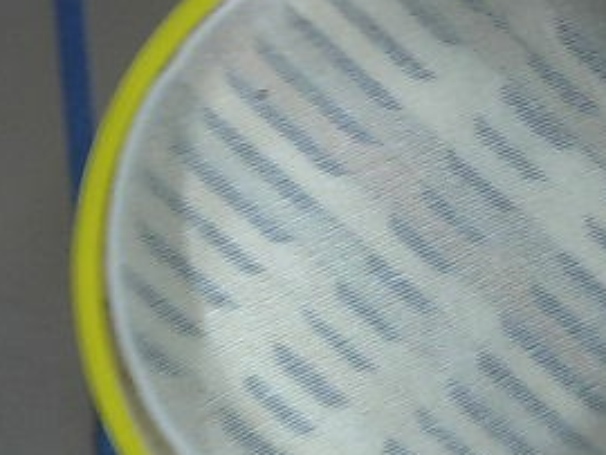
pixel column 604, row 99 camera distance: 369 millimetres
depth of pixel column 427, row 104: 364 millimetres
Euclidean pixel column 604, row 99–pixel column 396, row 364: 118 millimetres
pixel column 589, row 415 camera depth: 380 millimetres
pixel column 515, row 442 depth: 378 millimetres
